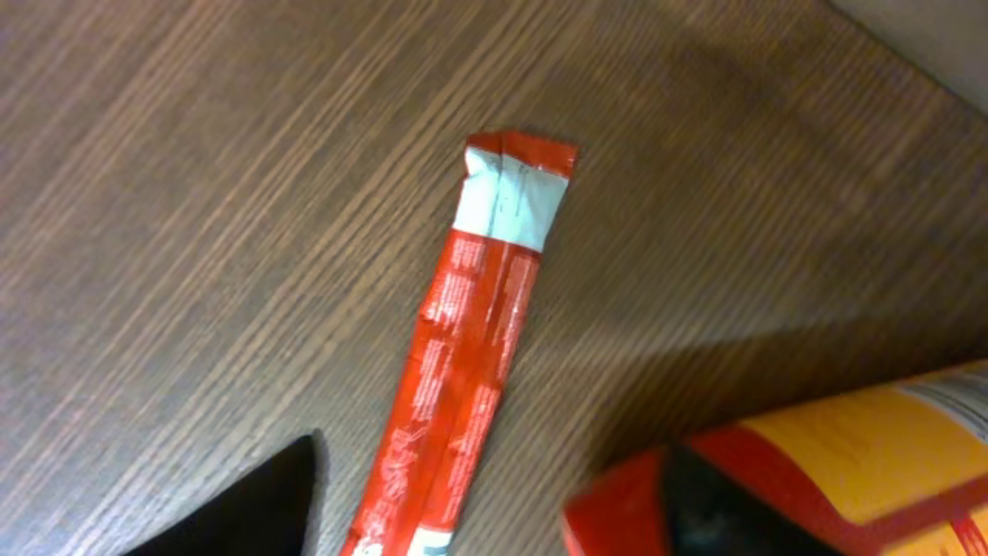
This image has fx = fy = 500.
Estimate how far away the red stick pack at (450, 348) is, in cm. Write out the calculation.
Actual size ≈ 3.0 cm
Edge pixels: (412, 337), (507, 366)
Apparent size = sqrt((507 - 412)^2 + (366 - 337)^2) = 99 px
Distance = focal length * actual size / apparent size = 500 * 3.0 / 99 = 15.2 cm
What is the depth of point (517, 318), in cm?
15.0
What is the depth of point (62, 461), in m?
0.152
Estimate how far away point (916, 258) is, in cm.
15.3
